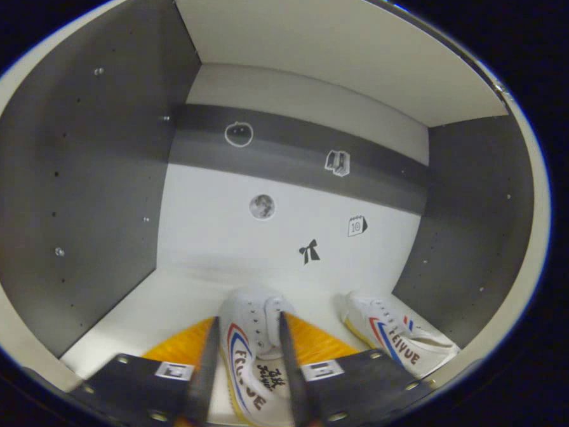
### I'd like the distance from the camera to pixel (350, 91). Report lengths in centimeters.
28.7 cm.

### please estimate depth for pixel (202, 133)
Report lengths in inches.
10.0 in.

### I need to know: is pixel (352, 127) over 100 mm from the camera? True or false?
True.

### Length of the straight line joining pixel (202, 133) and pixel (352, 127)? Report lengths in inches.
9.3 in.

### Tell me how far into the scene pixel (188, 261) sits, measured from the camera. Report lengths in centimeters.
28.7 cm.

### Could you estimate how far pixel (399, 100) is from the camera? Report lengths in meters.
0.270 m.

